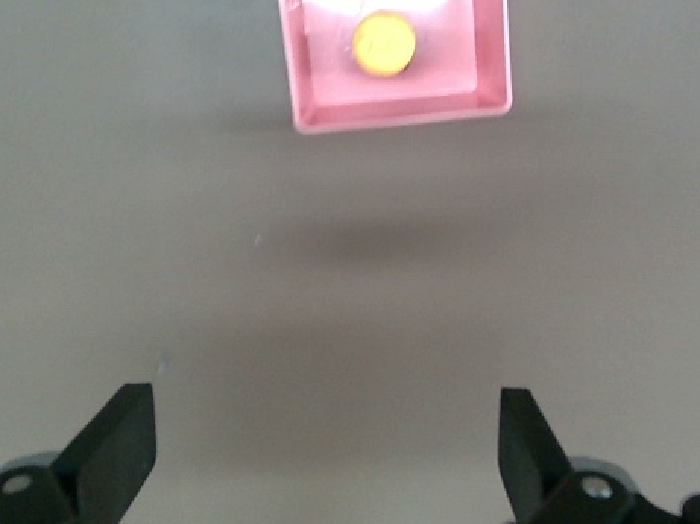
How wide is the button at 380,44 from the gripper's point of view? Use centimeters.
Approximately 3.9 cm.

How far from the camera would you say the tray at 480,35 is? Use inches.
Estimated at 17.0 in.

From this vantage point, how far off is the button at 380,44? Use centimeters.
About 36.6 cm from the camera.

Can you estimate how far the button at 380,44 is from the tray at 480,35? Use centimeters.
About 10.3 cm apart.

